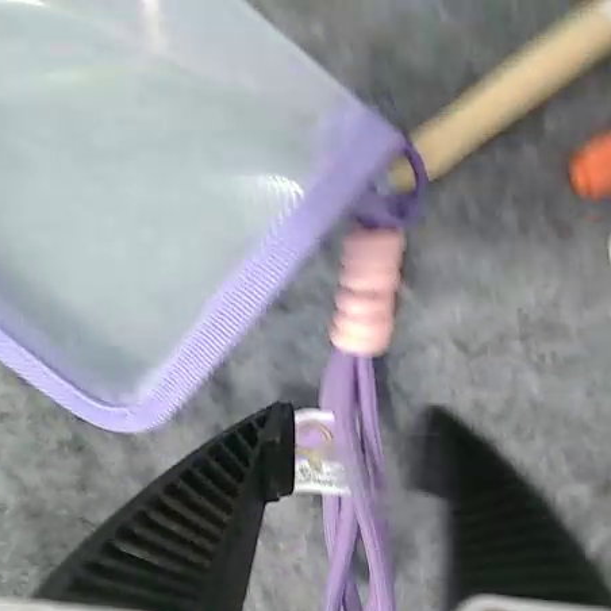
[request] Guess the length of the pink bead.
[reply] 3.5 cm
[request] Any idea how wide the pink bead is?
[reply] 1.6 cm
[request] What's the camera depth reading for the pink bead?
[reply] 16.7 cm
